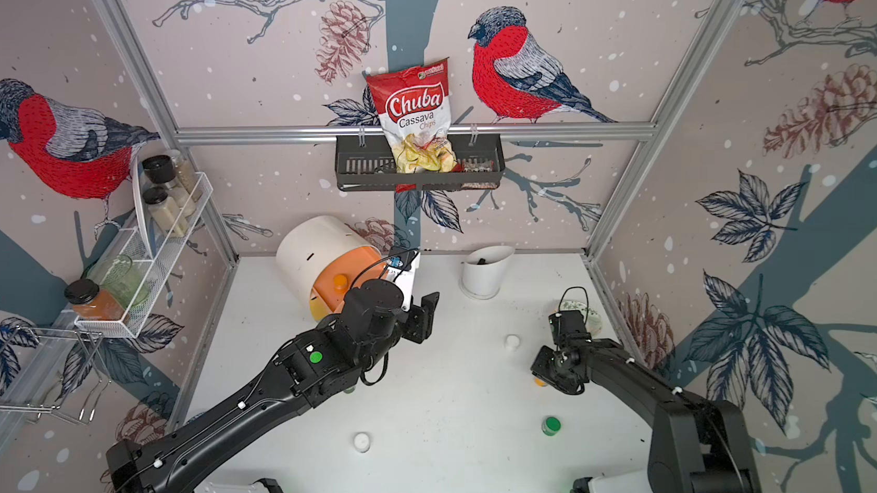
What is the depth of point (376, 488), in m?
0.805
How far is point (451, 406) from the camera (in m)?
0.910
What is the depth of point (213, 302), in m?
1.165
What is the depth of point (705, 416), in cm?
47.2
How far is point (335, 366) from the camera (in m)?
0.450
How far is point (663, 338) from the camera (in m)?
0.959
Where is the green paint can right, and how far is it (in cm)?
(551, 425), 84.2 cm
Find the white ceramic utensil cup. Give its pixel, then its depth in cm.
(482, 269), 105.4 cm
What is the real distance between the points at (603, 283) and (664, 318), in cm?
27.1
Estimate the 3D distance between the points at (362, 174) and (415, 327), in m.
0.507
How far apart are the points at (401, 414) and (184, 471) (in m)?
0.554
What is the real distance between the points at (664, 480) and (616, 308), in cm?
79.0
